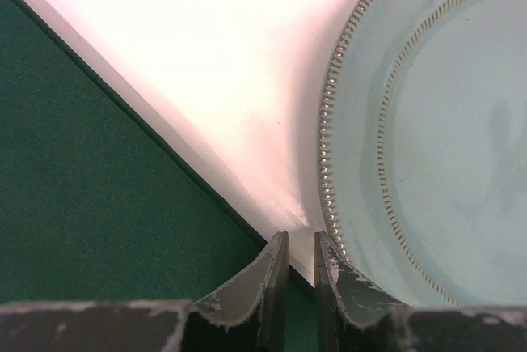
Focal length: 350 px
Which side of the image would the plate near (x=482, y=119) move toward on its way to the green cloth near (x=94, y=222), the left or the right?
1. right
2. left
2.
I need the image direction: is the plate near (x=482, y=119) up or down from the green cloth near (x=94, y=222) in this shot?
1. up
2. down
1.
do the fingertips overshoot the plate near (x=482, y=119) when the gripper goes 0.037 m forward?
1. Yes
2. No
2.
